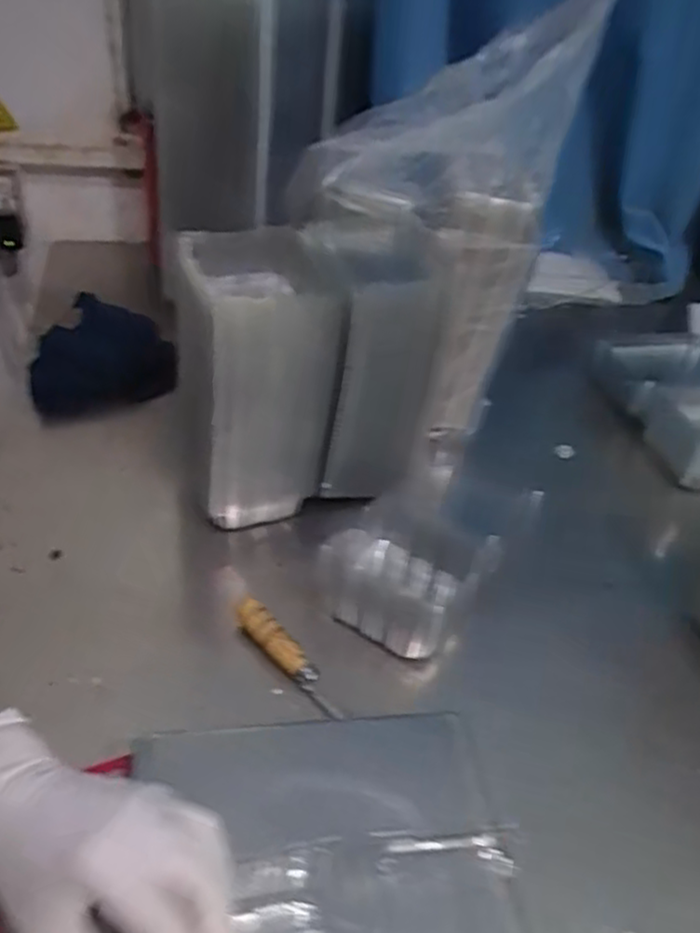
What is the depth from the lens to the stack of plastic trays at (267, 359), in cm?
73.7
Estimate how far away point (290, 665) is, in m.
0.632
